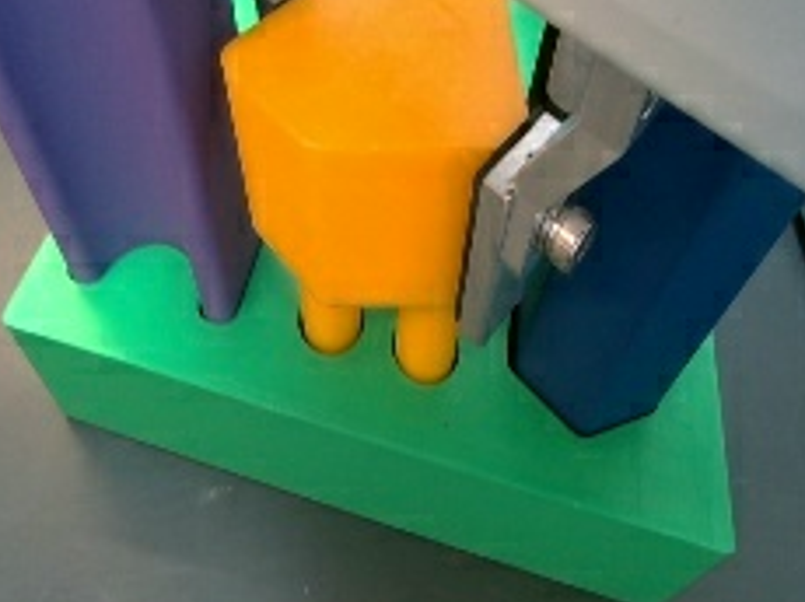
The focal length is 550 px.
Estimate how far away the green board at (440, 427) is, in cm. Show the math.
Physical size ≈ 22.6 cm
Edge pixels: (15, 337), (727, 488)
Apparent size = sqrt((727 - 15)^2 + (488 - 337)^2) = 728 px
Depth = focal length * physical size / apparent size = 550 * 22.6 / 728 = 17.1 cm
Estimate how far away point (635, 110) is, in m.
0.087
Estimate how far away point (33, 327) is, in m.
0.175
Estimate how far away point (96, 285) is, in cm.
18.3
